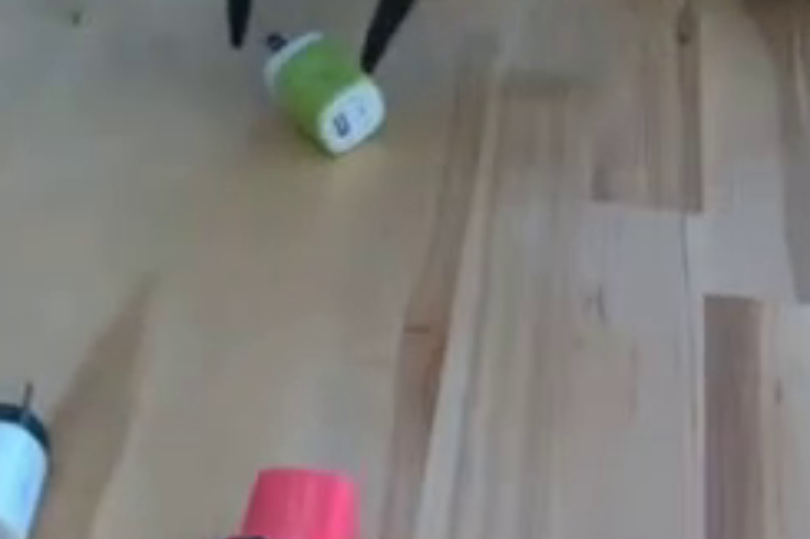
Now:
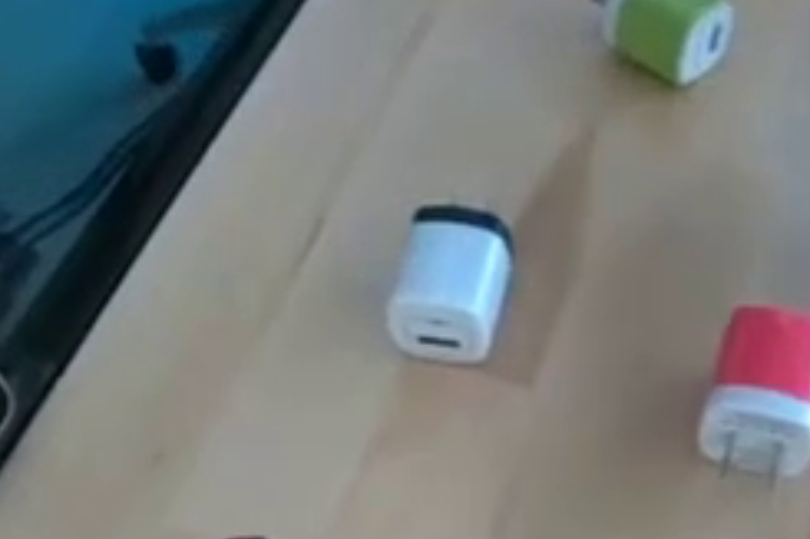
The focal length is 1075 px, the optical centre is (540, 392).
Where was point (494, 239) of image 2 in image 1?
[19, 431]
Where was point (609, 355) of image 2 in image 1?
[157, 525]
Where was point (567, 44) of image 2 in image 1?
[123, 199]
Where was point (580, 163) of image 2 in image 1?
[133, 325]
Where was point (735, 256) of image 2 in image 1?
[286, 404]
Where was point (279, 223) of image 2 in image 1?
out of view
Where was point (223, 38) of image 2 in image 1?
out of view
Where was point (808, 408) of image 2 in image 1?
out of view
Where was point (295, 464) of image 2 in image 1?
out of view
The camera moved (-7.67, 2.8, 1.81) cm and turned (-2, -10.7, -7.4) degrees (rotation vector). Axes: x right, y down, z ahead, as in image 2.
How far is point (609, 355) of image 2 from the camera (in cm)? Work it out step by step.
In image 1: (157, 525)
Lens distortion: small
Without the rotation = (157, 525) rotated by (2, 10.7, 7.4) degrees = (361, 446)
Shift in x = 361 - 609 = -248 px
Pixels from centre = 361 - 540 = -179 px
Depth = (focal length * move right - pixels from centre * move ahead) / shift = (1075 * (-7.67) - (-179) * 1.81) / (-248) = (-8245.25 - (-323.99)) / (-248) = -7921.26 / (-248) = 31.9 cm
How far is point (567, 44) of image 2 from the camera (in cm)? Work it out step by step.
In image 1: (123, 199)
Lens distortion: small
Without the rotation = (123, 199) rotated by (2, 10.7, 7.4) degrees = (367, 133)
Shift in x = 367 - 567 = -200 px
Pixels from centre = 367 - 540 = -173 px
Depth = (focal length * move right - pixels from centre * move ahead) / shift = (1075 * (-7.67) - (-173) * 1.81) / (-200) = (-8245.25 - (-313.13)) / (-200) = -7932.12 / (-200) = 39.7 cm
